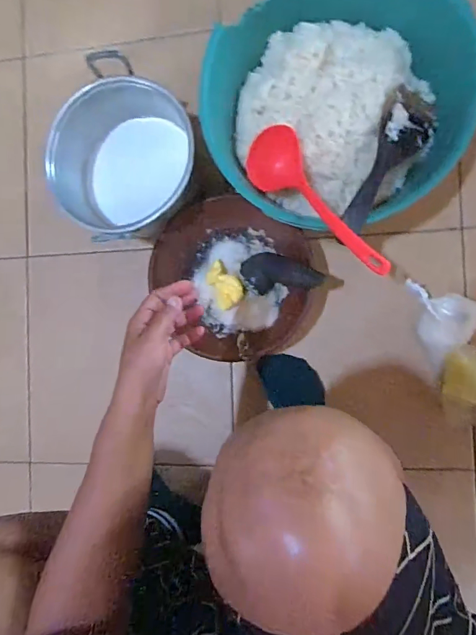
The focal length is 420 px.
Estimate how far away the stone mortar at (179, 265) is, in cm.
71.7
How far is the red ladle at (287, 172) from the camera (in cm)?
55.8
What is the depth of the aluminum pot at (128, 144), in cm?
69.0
